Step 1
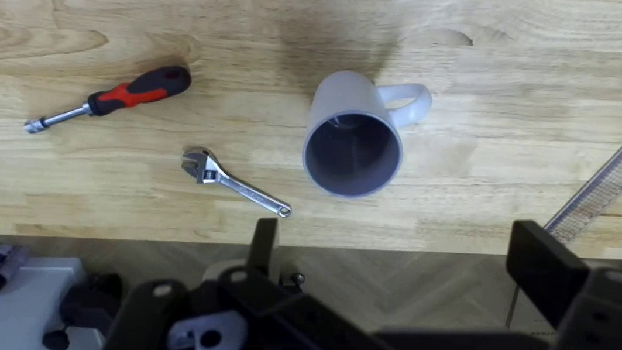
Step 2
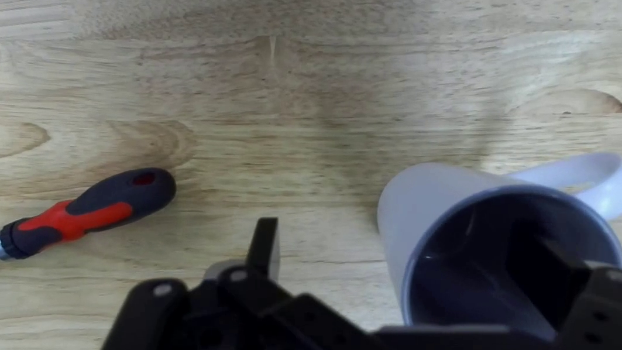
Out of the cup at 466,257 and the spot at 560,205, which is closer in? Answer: The spot at 560,205.
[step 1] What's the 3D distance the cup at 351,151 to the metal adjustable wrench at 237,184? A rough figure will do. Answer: Around 0.16m.
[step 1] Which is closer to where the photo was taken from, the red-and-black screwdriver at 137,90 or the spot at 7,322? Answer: The red-and-black screwdriver at 137,90.
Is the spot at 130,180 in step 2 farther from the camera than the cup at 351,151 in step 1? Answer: No.
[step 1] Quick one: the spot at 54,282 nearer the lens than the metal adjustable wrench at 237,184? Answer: No.
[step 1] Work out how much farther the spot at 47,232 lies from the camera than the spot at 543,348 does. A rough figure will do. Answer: Around 0.49m.
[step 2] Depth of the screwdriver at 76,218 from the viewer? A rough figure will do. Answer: Around 0.26m.
